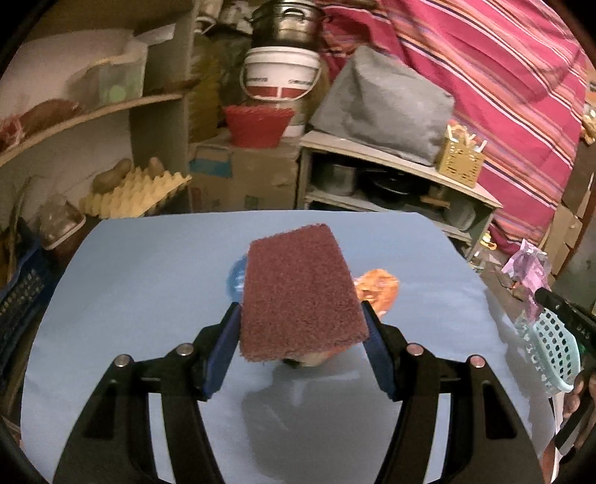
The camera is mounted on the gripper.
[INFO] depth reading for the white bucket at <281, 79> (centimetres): 68.1
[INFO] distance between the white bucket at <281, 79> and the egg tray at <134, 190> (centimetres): 63.3
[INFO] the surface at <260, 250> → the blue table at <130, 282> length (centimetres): 22.5
